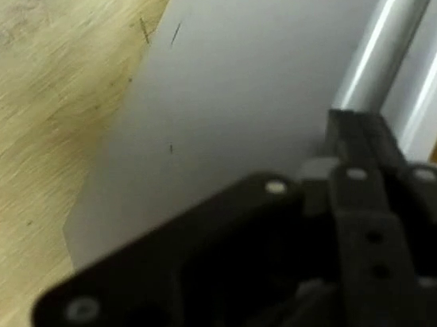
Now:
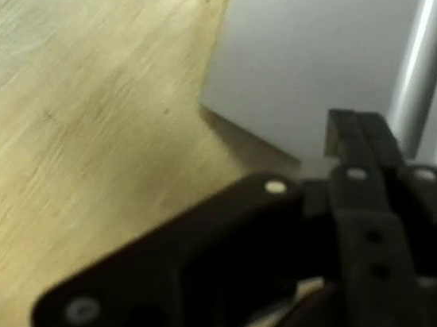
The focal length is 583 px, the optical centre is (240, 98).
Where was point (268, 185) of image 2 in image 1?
on the gripper
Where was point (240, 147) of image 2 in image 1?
hidden
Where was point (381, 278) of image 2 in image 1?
on the gripper
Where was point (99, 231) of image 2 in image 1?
out of view
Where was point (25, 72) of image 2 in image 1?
out of view
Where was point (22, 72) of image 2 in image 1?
out of view
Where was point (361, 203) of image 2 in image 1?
on the gripper
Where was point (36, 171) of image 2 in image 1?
out of view
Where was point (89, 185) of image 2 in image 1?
out of view
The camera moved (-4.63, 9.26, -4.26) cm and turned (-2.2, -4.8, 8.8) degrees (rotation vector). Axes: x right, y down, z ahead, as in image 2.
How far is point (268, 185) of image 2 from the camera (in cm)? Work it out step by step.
Same point in image 1: it moves with the camera, so can't triangulate
Depth ≈ 12.2 cm
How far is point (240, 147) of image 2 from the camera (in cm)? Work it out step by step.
Same point in image 1: hidden, so can't triangulate
Depth ≈ 55.0 cm
